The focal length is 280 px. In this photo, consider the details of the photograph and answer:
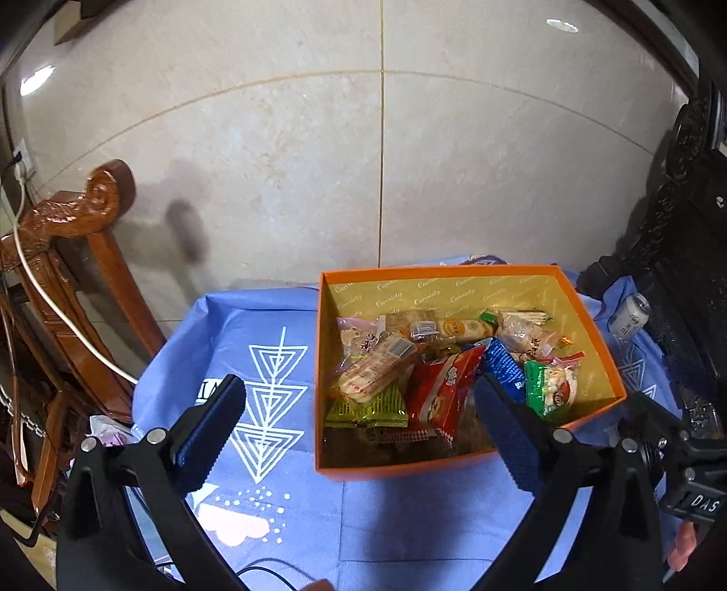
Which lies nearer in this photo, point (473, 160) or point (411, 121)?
point (411, 121)

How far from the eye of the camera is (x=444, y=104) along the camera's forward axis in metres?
0.256

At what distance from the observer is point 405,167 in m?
0.321

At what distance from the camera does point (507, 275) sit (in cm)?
34.3

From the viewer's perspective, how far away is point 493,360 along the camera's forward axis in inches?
11.52

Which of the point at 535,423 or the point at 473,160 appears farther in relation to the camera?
the point at 473,160

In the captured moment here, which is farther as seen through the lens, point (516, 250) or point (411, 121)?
point (516, 250)

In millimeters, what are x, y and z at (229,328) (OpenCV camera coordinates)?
(-209, 46, 413)

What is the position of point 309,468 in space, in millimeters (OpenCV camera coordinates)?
(-58, 198, 280)

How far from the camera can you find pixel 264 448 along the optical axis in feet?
0.960

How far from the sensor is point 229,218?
359 mm

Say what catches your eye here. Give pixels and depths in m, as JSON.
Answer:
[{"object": "red packet", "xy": [443, 391], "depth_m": 0.235}, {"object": "brown wooden chair", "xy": [119, 271], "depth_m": 0.231}, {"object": "orange box", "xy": [595, 337], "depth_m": 0.255}, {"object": "blue packet", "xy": [502, 368], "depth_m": 0.281}, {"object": "blue cloth", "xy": [409, 523], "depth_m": 0.232}, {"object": "green packet", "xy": [548, 387], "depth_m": 0.249}]

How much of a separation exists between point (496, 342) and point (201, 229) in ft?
1.430

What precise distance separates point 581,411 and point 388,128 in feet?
1.439

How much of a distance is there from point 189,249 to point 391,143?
0.346 metres

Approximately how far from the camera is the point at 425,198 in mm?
355

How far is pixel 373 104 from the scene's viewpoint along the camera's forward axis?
0.847 feet

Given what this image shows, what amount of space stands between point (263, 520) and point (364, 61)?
521 millimetres
